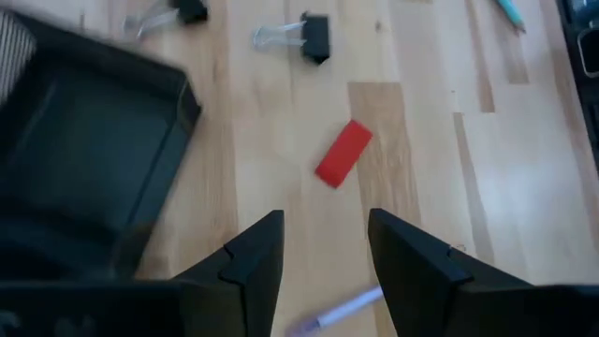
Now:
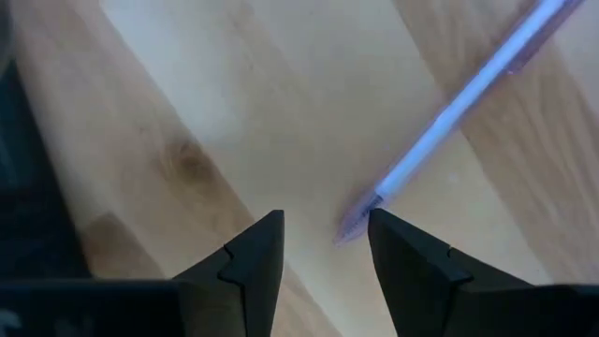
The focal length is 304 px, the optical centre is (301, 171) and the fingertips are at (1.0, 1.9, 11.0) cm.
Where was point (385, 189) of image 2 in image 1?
[324, 322]
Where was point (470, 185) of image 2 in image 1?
out of view
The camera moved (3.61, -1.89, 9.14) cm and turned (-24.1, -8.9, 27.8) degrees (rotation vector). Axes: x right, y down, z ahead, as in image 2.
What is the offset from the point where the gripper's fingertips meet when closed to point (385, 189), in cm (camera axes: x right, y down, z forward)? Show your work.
In image 1: (324, 322)
Lens distortion: small
Corrected for the turn = (324, 322) rotated by (24.1, 8.9, -27.8) degrees = (402, 154)
Shift in y = 154 − 189 = -35 px
Pixels from centre = 154 − 171 = -17 px
Depth = (focal length × move down − pixels from centre × move ahead) / shift = (304 × (-1.89) − (-17) × 9.14) / (-35) = (-574.56 − (-155.38)) / (-35) = -419.18 / (-35) = 12.0 cm
Right of the camera = (x − centre x) × depth / focal length = (385 − 301) × 12.0 / 304 = 3.3 cm
Down from the camera = (y − centre y) × depth / focal length = (189 − 171) × 12.0 / 304 = 0.7 cm
Offset = (right, down, depth) − fingertips = (3.3, 0.7, 12.0) − (1.0, 1.9, 11.0) = (2.3, -1.2, 1.0) cm
Between the fingers? maybe
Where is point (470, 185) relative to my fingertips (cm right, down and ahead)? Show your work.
In image 1: out of view, so can't triangulate
Estimated depth ≈ 12.3 cm
Right of the camera = (x − centre x) × depth / focal length = (470 − 301) × 12.3 / 304 = 6.8 cm
Down from the camera = (y − centre y) × depth / focal length = (185 − 171) × 12.3 / 304 = 0.6 cm
Offset = (right, down, depth) − fingertips = (6.8, 0.6, 12.3) − (1.0, 1.9, 11.0) = (5.8, -1.3, 1.3) cm
Between the fingers? no
